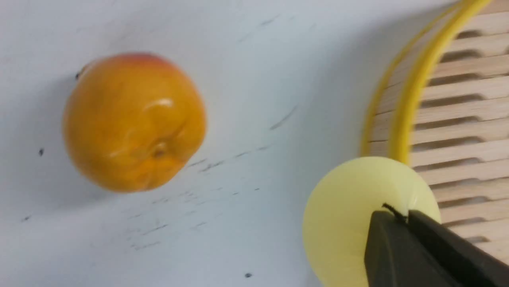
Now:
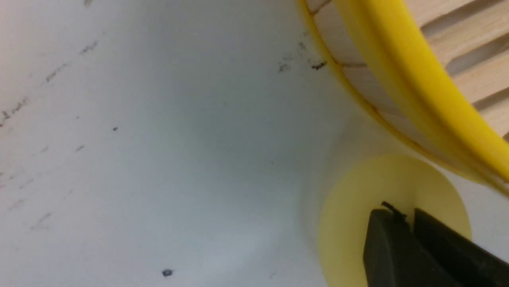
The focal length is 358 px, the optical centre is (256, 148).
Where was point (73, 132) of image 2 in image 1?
[224, 188]
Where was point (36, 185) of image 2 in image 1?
[193, 209]
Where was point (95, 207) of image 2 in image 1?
[219, 230]
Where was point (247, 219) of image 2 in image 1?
[296, 261]
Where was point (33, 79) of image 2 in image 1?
[216, 157]
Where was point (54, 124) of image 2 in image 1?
[216, 181]
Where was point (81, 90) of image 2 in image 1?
[237, 169]
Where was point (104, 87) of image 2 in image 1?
[248, 171]
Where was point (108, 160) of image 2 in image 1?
[236, 207]
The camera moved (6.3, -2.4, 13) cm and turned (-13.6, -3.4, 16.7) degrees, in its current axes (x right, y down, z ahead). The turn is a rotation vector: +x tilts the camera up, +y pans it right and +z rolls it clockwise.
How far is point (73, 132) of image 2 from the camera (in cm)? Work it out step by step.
In image 1: (224, 188)
Lens distortion: small
Without the rotation = (224, 188) rotated by (13.6, 3.4, -16.7) degrees = (246, 108)
Disparity in x = 246 − 73 = 173 px
Pixels from centre = 246 − 256 = -10 px
Depth = (focal length × move right − pixels from centre × move ahead) / disparity = (358 × 6.3 − (-10) × 13) / 173 = (2255.4 − (-130)) / 173 = 2385.4 / 173 = 13.8 cm
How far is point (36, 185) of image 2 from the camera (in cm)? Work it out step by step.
In image 1: (193, 209)
Lens distortion: small
Without the rotation = (193, 209) rotated by (13.6, 3.4, -16.7) degrees = (223, 137)
Disparity in x = 223 − 36 = 187 px
Pixels from centre = 223 − 256 = -33 px
Depth = (focal length × move right − pixels from centre × move ahead) / disparity = (358 × 6.3 − (-33) × 13) / 187 = (2255.4 − (-429)) / 187 = 2684.4 / 187 = 14.4 cm
